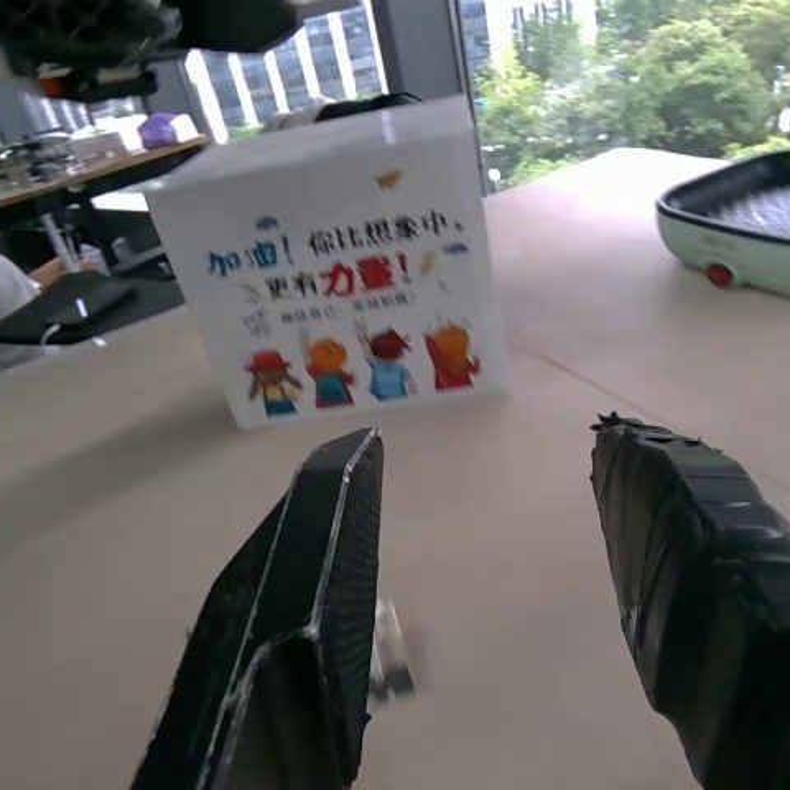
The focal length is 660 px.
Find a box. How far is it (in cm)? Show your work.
Location: (326, 246)
Edge pixels: (187, 298), (486, 241)
Span in the image = sqrt((486 - 187)^2 + (298 - 241)^2) = 304 px
Actual span ≈ 15.9 cm
Depth = focal length * actual span / span in the image = 660 * 15.9 / 304 = 34.5 cm
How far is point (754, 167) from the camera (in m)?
0.480
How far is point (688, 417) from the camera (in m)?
0.319
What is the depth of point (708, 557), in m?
0.063
